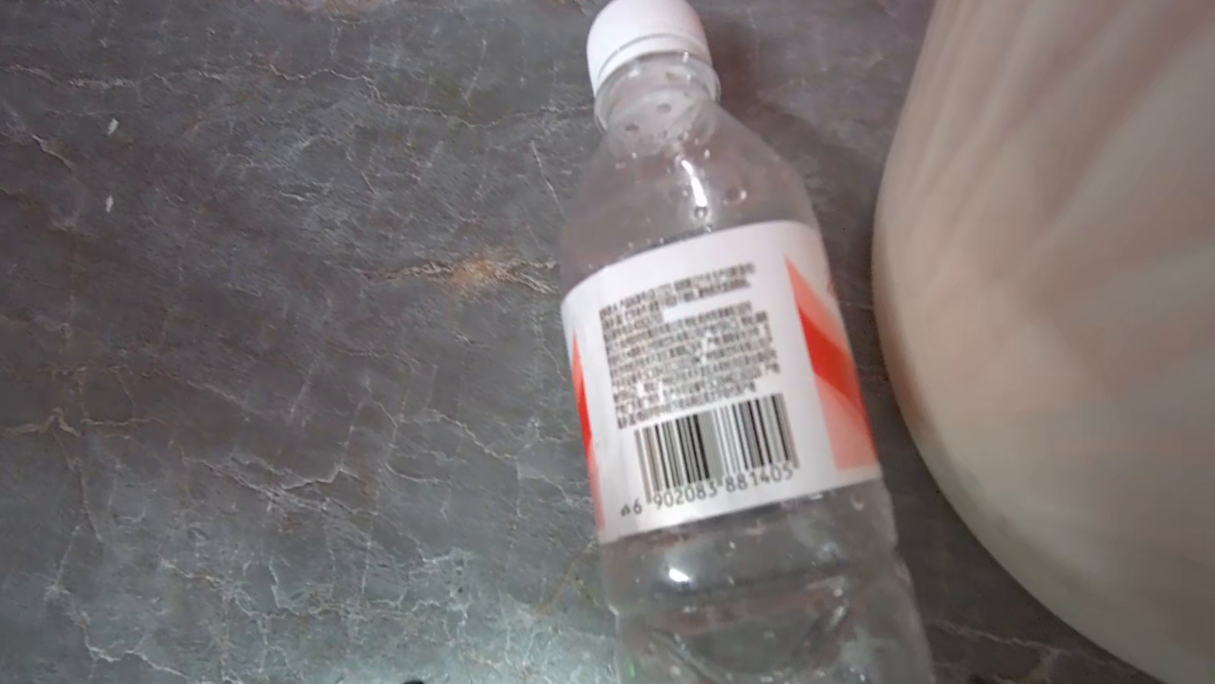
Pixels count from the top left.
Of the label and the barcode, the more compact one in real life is the barcode.
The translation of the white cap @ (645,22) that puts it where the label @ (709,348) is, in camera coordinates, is 0.6 inches to the right, 3.1 inches down and 1.2 inches back.
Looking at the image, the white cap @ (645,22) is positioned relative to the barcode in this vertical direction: up.
